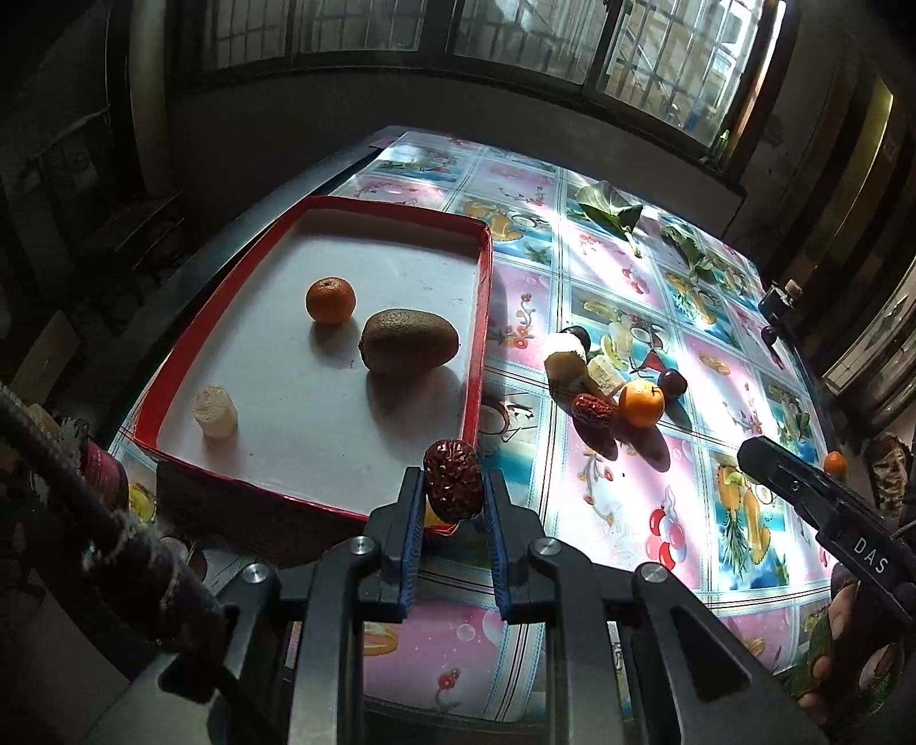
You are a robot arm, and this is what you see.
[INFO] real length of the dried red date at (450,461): 2.8 centimeters
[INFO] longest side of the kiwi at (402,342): 6.1 centimeters
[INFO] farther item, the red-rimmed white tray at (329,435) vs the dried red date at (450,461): the red-rimmed white tray
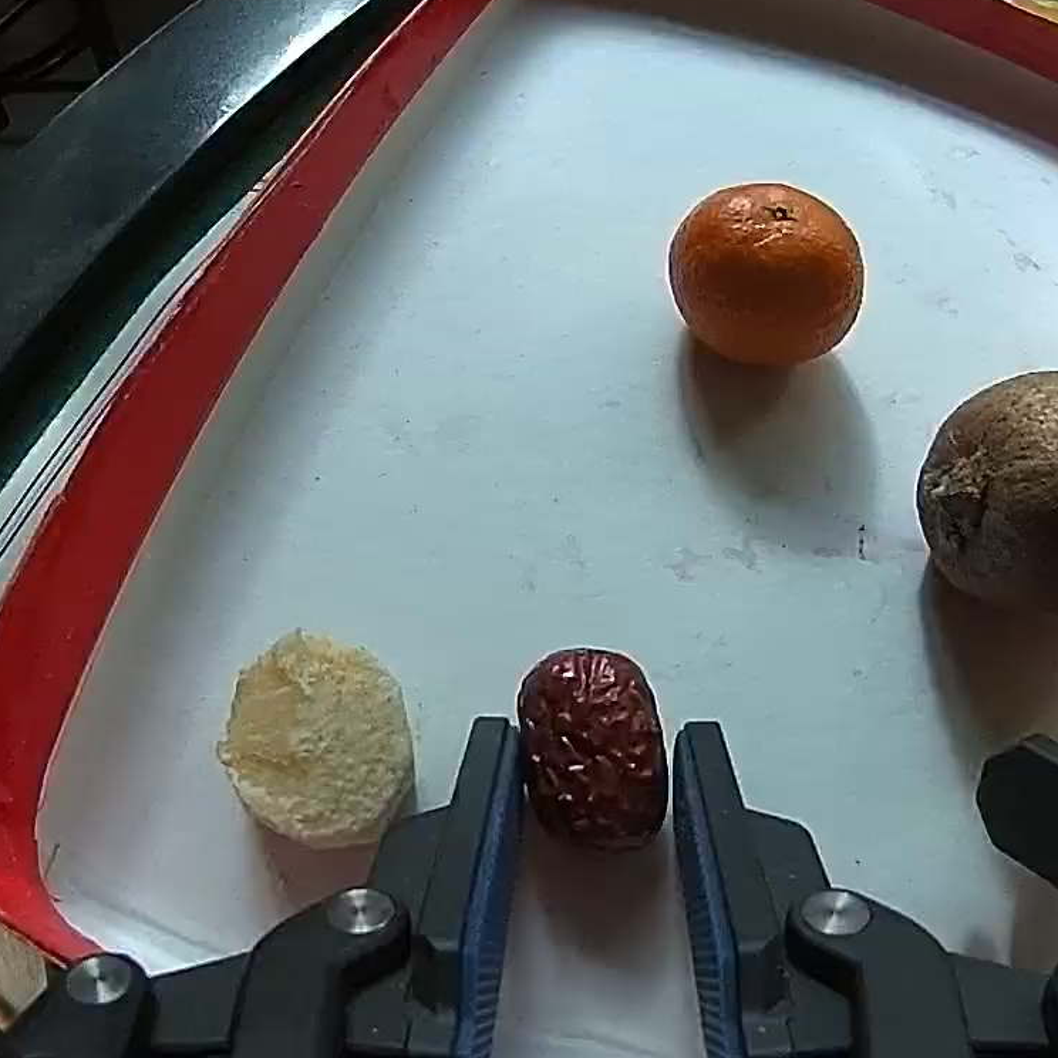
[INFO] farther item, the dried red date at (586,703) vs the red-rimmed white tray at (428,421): the red-rimmed white tray
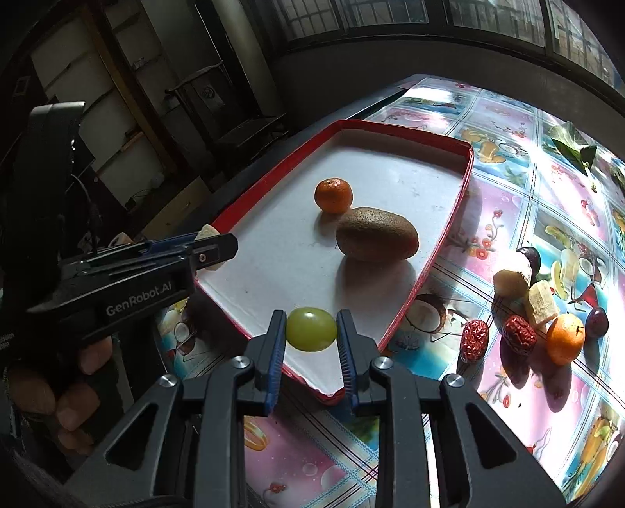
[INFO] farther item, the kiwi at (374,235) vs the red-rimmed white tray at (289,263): the red-rimmed white tray
